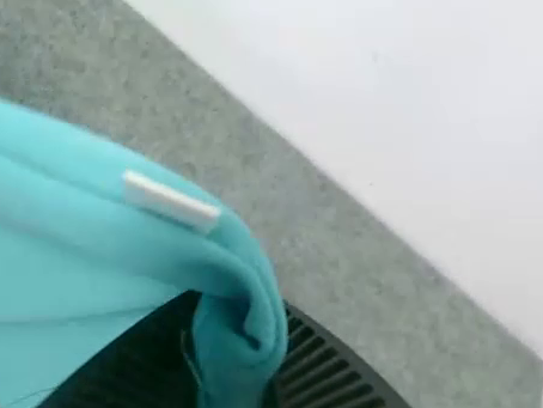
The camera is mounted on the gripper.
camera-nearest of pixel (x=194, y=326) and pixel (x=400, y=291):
pixel (x=194, y=326)
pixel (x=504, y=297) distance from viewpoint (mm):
607
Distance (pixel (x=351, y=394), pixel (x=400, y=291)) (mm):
472
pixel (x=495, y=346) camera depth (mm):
602
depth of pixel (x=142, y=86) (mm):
455
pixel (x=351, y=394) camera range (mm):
93
